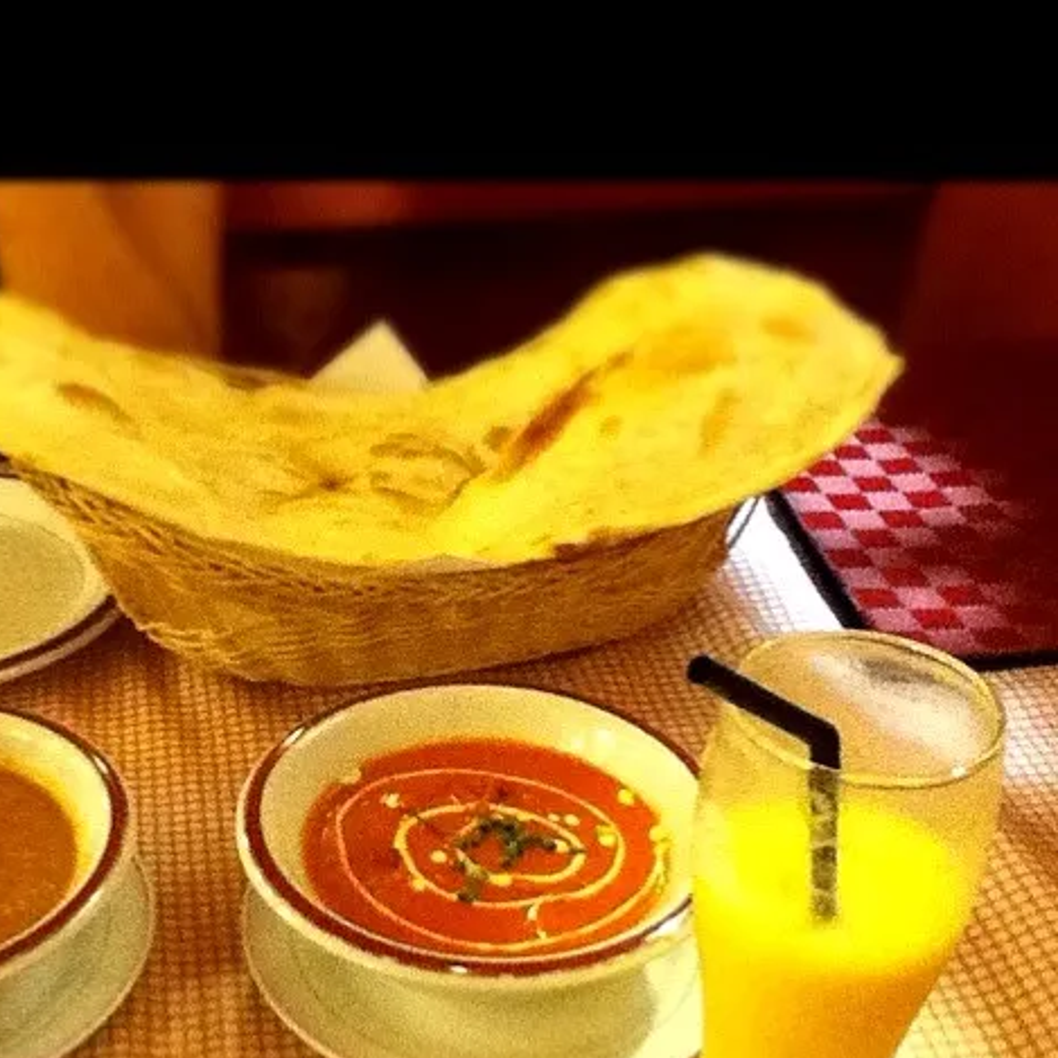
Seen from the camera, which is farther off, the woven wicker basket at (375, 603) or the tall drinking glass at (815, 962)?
The woven wicker basket is the farther one.
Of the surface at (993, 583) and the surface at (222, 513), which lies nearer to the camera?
The surface at (222, 513) is closest.
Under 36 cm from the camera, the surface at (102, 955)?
Nope.
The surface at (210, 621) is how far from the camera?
Approximately 79.2 cm.
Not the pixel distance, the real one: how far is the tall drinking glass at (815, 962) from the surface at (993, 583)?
roughly 30.6 cm
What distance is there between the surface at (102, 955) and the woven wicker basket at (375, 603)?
15.1 cm
